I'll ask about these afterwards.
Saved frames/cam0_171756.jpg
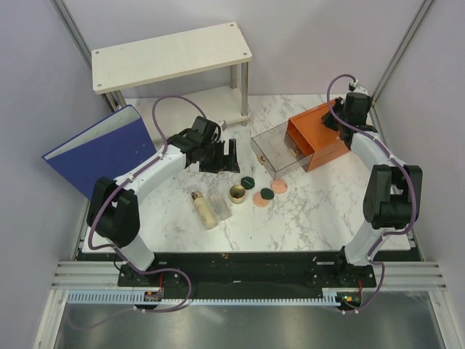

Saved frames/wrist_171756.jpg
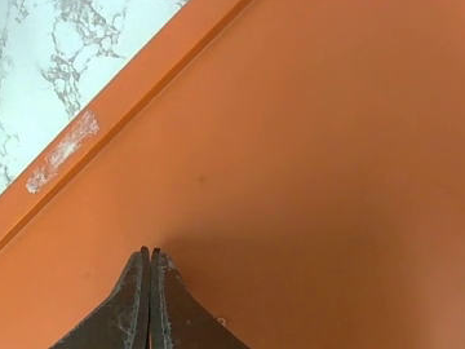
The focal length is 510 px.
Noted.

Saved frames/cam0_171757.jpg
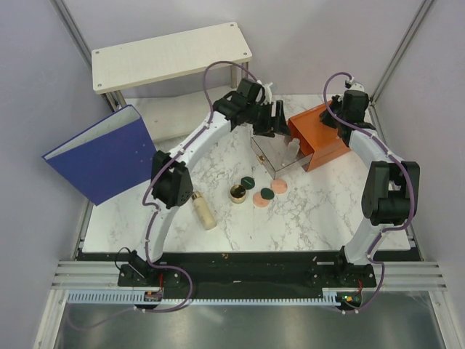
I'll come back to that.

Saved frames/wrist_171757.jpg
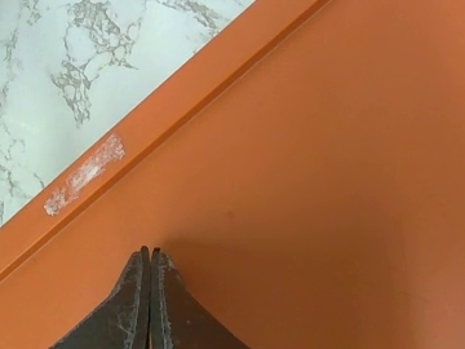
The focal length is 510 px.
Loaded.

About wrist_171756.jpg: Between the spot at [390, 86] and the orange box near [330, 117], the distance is 0.7 inches.
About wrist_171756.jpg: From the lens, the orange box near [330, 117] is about 6.1 inches away.
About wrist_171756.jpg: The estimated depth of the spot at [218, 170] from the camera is 6.3 inches.
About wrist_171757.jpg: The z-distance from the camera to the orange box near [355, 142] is 6.1 inches.
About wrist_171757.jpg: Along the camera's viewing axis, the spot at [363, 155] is 6.0 inches out.
